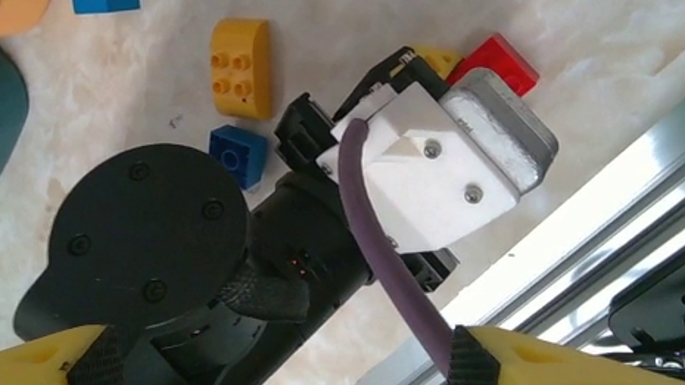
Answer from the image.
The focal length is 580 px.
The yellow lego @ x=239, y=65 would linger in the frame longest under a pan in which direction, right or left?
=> left
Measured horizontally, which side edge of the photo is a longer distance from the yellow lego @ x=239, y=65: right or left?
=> right
